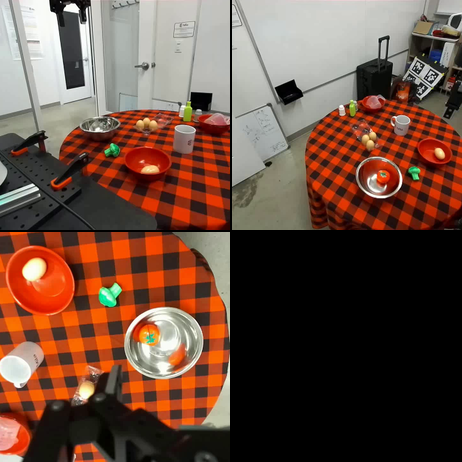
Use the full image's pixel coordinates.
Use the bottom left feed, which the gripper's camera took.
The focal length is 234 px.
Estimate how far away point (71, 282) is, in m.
0.573
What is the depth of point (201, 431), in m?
0.097
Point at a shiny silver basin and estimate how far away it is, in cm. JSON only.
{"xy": [171, 334], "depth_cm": 65.8}
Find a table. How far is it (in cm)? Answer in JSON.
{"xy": [160, 401], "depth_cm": 76.1}
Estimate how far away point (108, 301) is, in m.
0.584
